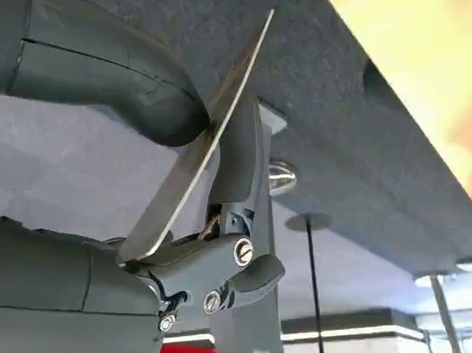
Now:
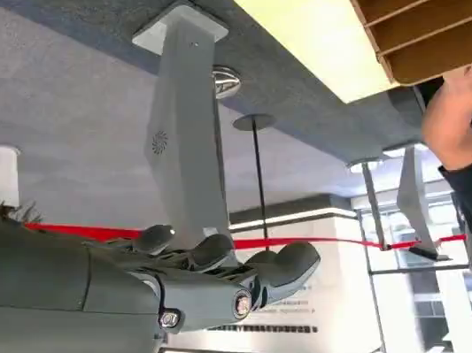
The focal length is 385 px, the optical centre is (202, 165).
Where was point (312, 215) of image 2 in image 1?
[371, 332]
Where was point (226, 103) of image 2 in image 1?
[279, 200]
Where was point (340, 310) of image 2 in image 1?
out of view
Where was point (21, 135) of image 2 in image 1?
[65, 221]
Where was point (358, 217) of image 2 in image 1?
[425, 339]
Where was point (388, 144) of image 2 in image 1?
[463, 256]
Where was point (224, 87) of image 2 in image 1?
[279, 182]
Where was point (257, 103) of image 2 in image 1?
[313, 202]
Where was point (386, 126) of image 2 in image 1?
[460, 235]
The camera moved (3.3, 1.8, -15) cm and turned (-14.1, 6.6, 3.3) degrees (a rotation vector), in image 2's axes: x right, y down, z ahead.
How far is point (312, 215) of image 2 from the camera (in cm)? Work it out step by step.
Match in image 1: (371, 332)
Lens distortion: small
Without the rotation = (371, 332) rotated by (14.1, -6.6, -3.3) degrees = (317, 216)
Parallax in x = 317 - 312 = 5 px, too small to triangulate
Depth: about 508.4 cm
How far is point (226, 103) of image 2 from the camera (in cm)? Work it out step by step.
Match in image 1: (279, 200)
Lens distortion: small
Without the rotation = (279, 200) rotated by (14.1, -6.6, -3.3) degrees = (233, 102)
Parallax in x = 233 - 226 = 7 px, too small to triangulate
Depth: about 228.8 cm
